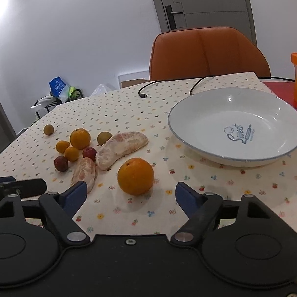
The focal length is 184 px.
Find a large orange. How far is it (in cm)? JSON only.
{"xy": [136, 176], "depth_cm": 19.4}
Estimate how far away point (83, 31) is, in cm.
158.6
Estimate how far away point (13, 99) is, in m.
2.326
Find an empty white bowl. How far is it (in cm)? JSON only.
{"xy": [199, 106], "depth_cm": 29.9}
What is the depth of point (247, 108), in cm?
27.2
